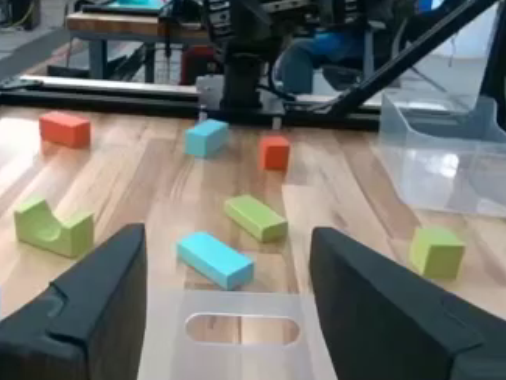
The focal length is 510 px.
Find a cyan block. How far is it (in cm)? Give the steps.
Location: (206, 254)
Endpoints: (181, 240), (249, 281)
Apparent size = √((249 - 181)² + (281 - 240)²) = 79 px
Actual size ≈ 6.5 cm
Distance from the camera = focal length × actual size / apparent size = 510 × 6.5 / 79 = 42.0 cm
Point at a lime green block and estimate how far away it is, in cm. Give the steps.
Location: (248, 212)
Endpoints: (231, 200), (283, 237)
Apparent size = √((283 - 231)² + (237 - 200)²) = 64 px
Actual size ≈ 6.2 cm
Distance from the camera = focal length × actual size / apparent size = 510 × 6.2 / 64 = 49.4 cm
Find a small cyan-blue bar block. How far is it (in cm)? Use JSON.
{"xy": [206, 136], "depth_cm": 61.2}
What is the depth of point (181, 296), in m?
0.376
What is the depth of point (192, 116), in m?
0.766
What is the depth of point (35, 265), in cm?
40.1
